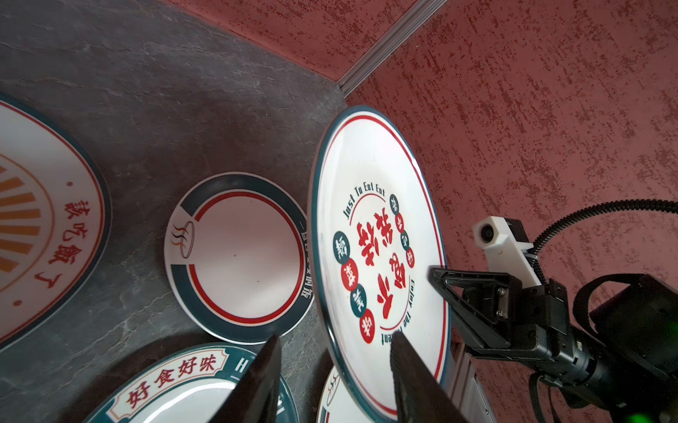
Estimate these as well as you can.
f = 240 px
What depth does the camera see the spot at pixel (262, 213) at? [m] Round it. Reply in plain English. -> In camera coordinates, the spot at pixel (262, 213) has a depth of 0.31 meters.
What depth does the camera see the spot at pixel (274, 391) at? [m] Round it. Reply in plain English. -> In camera coordinates, the spot at pixel (274, 391) has a depth of 0.08 meters.
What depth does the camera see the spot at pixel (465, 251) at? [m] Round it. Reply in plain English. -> In camera coordinates, the spot at pixel (465, 251) has a depth of 0.58 meters.
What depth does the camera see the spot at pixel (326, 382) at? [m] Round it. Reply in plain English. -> In camera coordinates, the spot at pixel (326, 382) has a depth of 0.27 meters.
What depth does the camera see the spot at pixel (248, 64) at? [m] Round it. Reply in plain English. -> In camera coordinates, the spot at pixel (248, 64) has a depth of 0.40 meters.
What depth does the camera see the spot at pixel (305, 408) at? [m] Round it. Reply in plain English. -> In camera coordinates, the spot at pixel (305, 408) has a depth of 0.26 meters.
